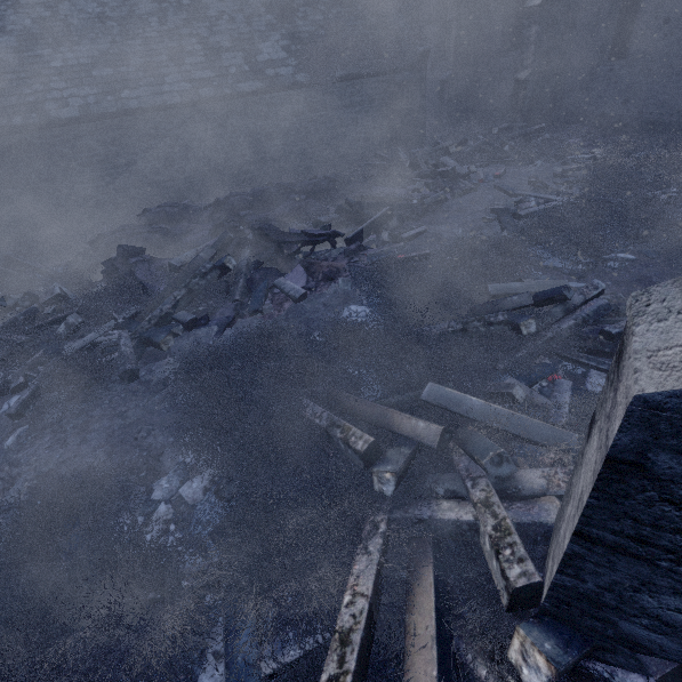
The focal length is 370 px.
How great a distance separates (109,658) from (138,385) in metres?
3.13

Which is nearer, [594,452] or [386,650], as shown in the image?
[594,452]

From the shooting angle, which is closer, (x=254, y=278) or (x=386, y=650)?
(x=386, y=650)

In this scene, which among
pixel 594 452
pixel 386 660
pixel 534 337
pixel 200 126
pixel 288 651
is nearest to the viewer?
pixel 594 452

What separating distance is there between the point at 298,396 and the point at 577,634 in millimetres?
2877

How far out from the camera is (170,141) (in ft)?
36.7

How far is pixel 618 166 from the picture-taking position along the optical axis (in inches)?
347

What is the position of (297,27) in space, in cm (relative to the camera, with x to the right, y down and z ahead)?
(-144, -1041, 1202)

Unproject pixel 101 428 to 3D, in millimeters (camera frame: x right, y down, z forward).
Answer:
(-2830, 1033, 4401)

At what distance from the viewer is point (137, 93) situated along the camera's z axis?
34.3 ft

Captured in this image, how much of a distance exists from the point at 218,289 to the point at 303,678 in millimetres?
5757

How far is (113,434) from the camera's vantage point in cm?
430

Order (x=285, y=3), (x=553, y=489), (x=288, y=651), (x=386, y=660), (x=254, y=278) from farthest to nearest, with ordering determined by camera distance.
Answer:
(x=285, y=3)
(x=254, y=278)
(x=553, y=489)
(x=288, y=651)
(x=386, y=660)

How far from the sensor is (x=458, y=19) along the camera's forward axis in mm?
14277

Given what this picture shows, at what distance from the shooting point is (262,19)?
11.8m

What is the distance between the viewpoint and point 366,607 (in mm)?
2235

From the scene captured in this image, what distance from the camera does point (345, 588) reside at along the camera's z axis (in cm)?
255

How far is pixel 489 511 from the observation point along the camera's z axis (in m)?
2.54

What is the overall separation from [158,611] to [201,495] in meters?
0.98

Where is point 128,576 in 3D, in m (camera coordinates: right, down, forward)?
(-1.54, 1.70, 2.72)

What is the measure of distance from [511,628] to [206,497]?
262 centimetres

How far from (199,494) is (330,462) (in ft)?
4.31

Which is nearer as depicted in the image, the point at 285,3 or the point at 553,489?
the point at 553,489
